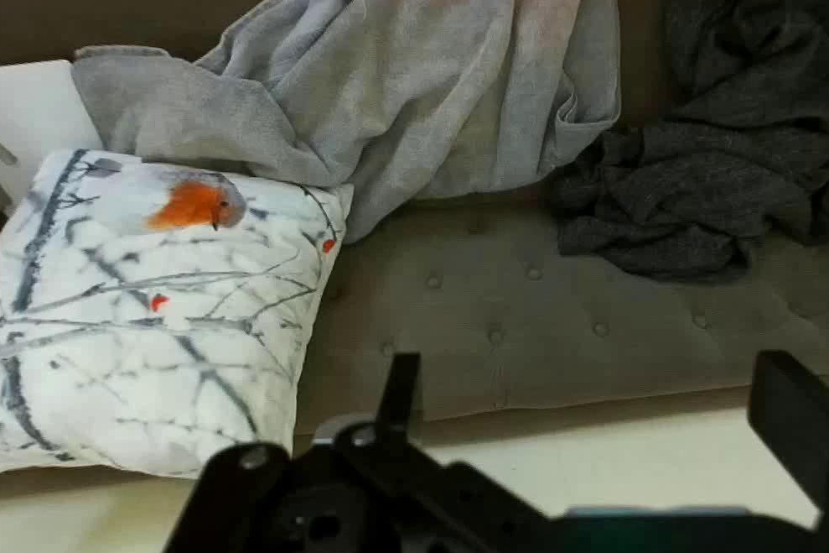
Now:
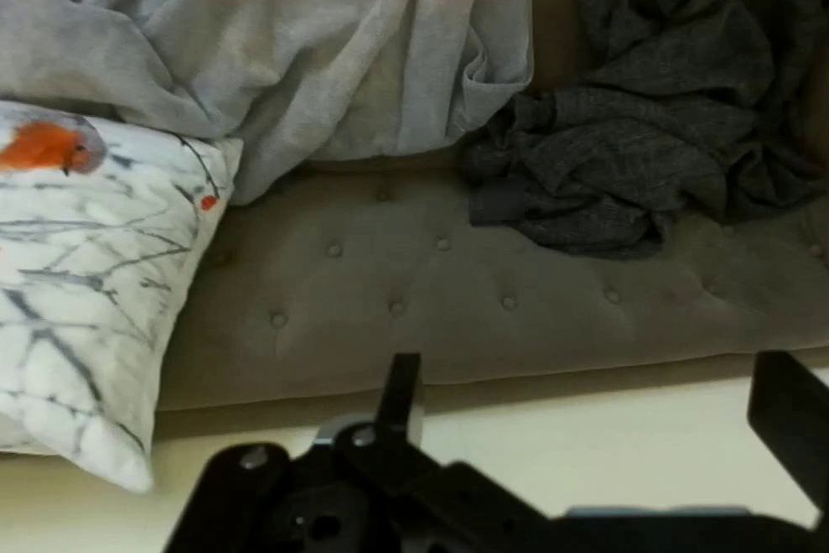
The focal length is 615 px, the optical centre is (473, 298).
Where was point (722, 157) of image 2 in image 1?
[808, 183]
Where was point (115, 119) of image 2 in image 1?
[247, 174]
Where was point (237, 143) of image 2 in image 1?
[349, 188]
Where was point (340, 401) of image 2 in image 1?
[443, 424]
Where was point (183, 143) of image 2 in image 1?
[306, 192]
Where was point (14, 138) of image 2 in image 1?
[170, 198]
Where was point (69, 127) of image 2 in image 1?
[212, 185]
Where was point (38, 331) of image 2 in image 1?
[204, 372]
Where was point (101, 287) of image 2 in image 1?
[251, 330]
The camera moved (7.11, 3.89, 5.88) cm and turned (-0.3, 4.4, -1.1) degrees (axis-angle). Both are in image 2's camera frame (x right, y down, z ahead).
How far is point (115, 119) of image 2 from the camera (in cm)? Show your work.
Match in image 1: (247, 174)
Lens distortion: small
With the camera's turn undone = (247, 174) rotated by (0.3, -4.4, 1.1) degrees = (194, 162)
Parallax in x = 194 − 115 = 79 px
Pixels from centre = 194 − 473 = -279 px
Depth = (focal length × move right − pixels from centre × move ahead) ÷ parallax = (615 × 7.11 − (-279) × 5.88) ÷ 79 = (4372.65 − (-1640.52)) ÷ 79 = 6013.17 ÷ 79 = 76.1 cm
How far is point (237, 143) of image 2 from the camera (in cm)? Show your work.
Match in image 1: (349, 188)
Lens distortion: small
With the camera's turn undone = (349, 188) rotated by (0.3, -4.4, 1.1) degrees = (301, 180)
Parallax in x = 301 − 237 = 64 px
Pixels from centre = 301 − 473 = -172 px
Depth = (focal length × move right − pixels from centre × move ahead) ÷ parallax = (615 × 7.11 − (-172) × 5.88) ÷ 64 = (4372.65 − (-1011.36)) ÷ 64 = 5384.01 ÷ 64 = 84.1 cm
